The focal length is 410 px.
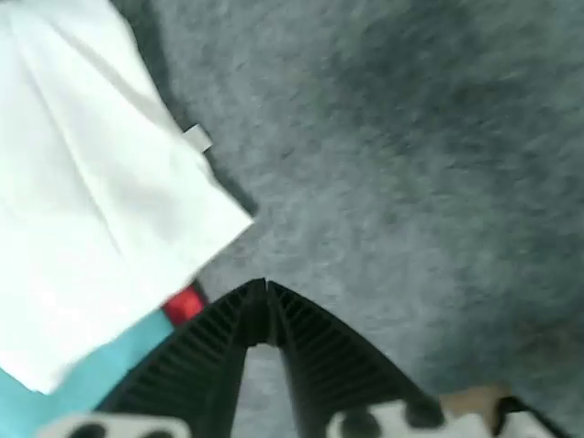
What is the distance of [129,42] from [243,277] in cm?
13.2

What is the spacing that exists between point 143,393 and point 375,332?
16.6 cm

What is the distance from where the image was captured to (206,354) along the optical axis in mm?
97

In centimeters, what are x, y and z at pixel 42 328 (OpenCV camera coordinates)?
(-11.3, 5.0, 18.9)

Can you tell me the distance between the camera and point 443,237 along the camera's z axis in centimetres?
21.6

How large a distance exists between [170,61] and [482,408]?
25.3 cm

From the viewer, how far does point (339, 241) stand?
0.22 meters

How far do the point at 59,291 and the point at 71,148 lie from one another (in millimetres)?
65

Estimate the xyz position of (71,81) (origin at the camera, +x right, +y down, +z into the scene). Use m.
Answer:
(-0.098, -0.061, 0.184)

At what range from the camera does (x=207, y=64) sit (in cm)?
21.6

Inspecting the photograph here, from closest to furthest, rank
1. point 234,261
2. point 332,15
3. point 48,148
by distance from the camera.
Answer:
point 48,148
point 332,15
point 234,261

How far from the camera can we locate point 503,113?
202 millimetres

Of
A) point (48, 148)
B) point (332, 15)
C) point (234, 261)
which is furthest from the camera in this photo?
point (234, 261)

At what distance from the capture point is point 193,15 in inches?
8.40

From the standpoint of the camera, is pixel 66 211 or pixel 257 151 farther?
pixel 257 151

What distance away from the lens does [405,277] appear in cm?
22.2

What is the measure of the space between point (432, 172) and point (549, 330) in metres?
0.10

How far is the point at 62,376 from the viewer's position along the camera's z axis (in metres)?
0.20

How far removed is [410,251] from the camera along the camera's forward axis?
0.721 feet

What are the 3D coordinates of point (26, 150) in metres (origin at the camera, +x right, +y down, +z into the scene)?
(-0.113, -0.029, 0.176)

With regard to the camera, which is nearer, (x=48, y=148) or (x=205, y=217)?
(x=48, y=148)

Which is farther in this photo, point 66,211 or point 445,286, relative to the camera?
point 445,286

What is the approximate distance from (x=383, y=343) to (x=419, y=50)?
15.4cm
